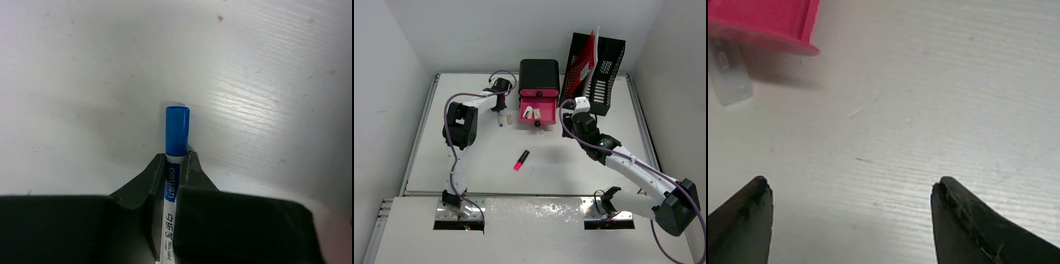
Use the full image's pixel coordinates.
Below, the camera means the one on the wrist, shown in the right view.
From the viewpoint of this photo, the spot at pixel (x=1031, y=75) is 344 millimetres away.
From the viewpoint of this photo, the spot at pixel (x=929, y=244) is 322 millimetres away.
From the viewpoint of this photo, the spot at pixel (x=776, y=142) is 331 millimetres away.
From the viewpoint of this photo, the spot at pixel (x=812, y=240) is 321 millimetres away.
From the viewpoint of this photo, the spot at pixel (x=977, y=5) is 353 millimetres away.
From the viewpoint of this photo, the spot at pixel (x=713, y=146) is 329 millimetres away.
